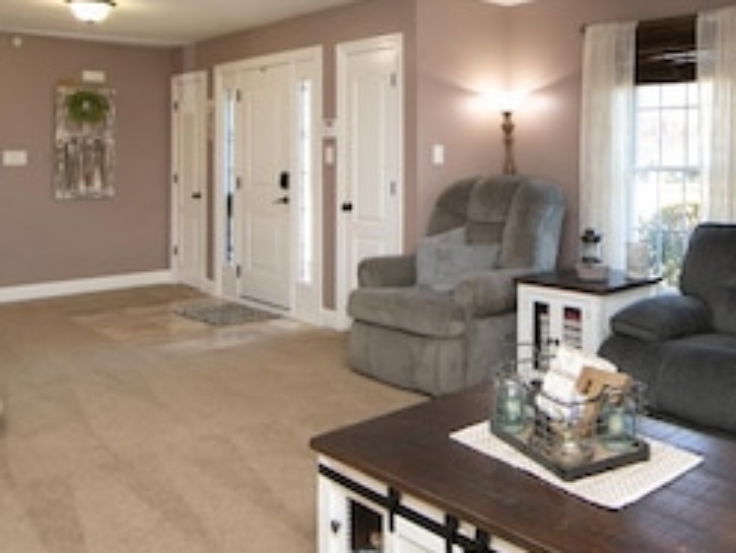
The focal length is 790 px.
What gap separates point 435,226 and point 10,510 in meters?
2.70

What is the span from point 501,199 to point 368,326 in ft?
3.66

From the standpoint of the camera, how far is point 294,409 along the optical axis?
4.24 m

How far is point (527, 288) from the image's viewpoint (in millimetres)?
4157

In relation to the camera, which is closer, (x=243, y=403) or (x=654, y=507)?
(x=654, y=507)

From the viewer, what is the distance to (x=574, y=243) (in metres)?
4.95

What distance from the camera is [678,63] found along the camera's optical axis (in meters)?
4.11

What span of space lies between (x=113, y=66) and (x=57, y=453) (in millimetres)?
4945

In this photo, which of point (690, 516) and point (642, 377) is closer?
point (690, 516)

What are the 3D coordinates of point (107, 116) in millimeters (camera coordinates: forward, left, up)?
(7846, 2295, 1531)

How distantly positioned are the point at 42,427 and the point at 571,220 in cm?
301

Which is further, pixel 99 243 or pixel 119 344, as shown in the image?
pixel 99 243

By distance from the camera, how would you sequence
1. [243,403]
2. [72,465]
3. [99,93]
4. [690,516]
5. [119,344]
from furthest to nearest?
[99,93]
[119,344]
[243,403]
[72,465]
[690,516]

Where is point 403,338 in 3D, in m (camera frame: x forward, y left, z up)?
(4.49, -0.24, -0.32)

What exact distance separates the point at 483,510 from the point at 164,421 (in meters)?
2.57

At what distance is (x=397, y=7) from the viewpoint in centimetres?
510

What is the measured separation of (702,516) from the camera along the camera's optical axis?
5.85 ft

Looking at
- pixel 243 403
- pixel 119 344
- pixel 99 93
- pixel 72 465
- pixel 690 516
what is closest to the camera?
pixel 690 516

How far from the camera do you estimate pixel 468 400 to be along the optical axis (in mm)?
2704

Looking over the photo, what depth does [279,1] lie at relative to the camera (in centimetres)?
565

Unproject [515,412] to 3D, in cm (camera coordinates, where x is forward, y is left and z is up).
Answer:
(229, -44, -38)

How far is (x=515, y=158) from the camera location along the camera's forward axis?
17.6ft

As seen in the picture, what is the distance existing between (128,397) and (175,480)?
1218 mm
